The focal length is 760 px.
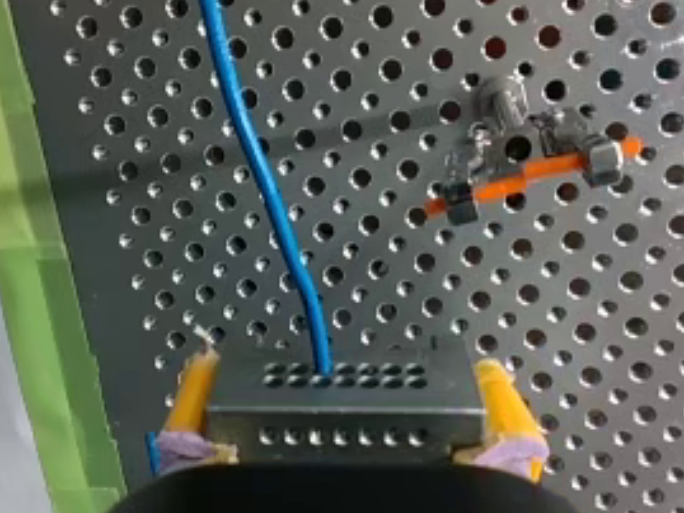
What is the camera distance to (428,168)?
1.026 ft

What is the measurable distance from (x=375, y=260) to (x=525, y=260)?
0.205ft

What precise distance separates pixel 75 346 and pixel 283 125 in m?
0.150

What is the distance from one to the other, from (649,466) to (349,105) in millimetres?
202

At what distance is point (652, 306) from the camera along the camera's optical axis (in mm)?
315

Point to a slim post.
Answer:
[530, 163]

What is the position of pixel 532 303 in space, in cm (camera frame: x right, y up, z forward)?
(8.0, -2.0, 32.1)

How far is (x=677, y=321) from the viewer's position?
12.40 inches

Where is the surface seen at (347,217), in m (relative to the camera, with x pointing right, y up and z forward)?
(0.002, 0.017, 0.324)

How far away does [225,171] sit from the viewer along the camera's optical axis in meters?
0.327

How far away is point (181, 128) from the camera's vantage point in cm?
32.5

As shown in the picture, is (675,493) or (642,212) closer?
(642,212)

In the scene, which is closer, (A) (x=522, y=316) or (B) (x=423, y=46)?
(B) (x=423, y=46)

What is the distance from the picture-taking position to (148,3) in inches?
12.27

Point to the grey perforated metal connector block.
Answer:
[342,415]

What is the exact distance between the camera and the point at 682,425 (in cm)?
32.6

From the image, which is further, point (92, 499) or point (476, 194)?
point (92, 499)

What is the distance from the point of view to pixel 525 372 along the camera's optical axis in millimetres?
330

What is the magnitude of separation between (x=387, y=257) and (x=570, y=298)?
0.254 ft
